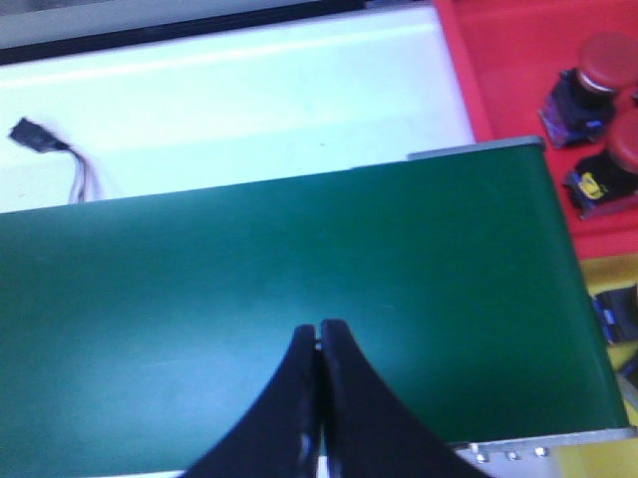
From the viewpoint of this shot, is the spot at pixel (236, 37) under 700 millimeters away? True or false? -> true
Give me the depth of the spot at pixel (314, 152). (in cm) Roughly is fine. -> 37 centimeters
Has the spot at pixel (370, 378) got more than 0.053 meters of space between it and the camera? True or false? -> true
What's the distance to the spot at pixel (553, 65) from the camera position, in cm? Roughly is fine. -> 38 centimeters
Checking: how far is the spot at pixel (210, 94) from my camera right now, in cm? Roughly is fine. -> 39 centimeters
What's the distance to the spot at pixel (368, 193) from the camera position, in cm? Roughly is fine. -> 27 centimeters
